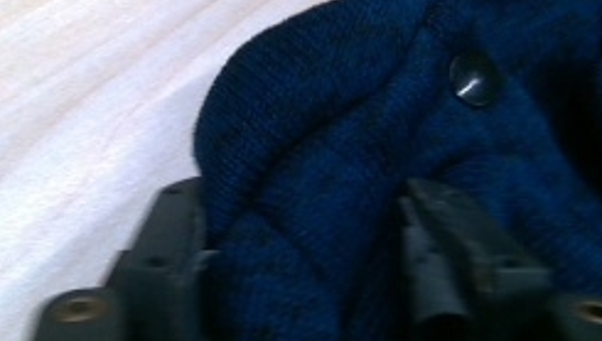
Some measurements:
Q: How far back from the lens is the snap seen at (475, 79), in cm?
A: 10.4 centimetres
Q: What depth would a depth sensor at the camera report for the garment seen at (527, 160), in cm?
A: 10.2 centimetres
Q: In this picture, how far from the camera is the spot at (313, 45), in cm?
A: 9.3 centimetres
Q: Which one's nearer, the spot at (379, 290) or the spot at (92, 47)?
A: The spot at (379, 290)
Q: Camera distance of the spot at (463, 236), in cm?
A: 7.9 centimetres
